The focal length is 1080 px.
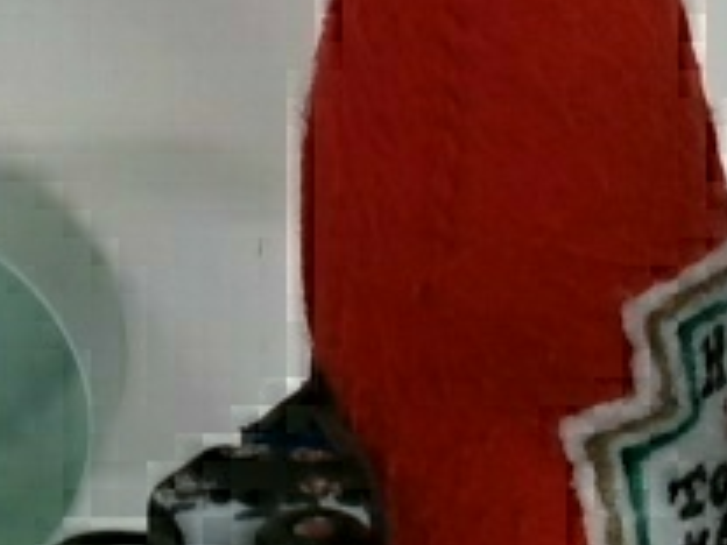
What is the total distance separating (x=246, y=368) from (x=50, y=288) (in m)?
0.068

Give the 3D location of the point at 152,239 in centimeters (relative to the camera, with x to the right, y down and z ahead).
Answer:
(-6.9, -1.1, 34.8)

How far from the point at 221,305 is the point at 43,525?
0.087 meters

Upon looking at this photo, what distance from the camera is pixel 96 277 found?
0.345 metres

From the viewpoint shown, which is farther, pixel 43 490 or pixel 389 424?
pixel 43 490

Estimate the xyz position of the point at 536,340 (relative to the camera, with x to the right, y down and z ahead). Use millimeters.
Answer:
(20, 8, 127)

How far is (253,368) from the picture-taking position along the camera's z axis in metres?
0.348

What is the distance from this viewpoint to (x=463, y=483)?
0.127 m

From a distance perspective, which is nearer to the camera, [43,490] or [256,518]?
[256,518]

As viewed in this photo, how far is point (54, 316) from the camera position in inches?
13.51

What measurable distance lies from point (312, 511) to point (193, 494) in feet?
0.045

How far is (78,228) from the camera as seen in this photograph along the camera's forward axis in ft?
1.132

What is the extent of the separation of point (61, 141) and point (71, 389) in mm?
80

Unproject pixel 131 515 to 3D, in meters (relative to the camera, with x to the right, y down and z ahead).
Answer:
(-0.073, 0.076, 0.338)

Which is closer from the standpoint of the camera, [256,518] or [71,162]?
[256,518]

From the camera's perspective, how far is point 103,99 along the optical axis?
34.6 cm

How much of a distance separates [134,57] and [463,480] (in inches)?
9.98

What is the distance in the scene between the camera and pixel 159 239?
34.8 cm

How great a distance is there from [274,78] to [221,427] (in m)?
0.115

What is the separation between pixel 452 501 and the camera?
0.127m

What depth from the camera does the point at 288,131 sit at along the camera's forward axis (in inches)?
13.83
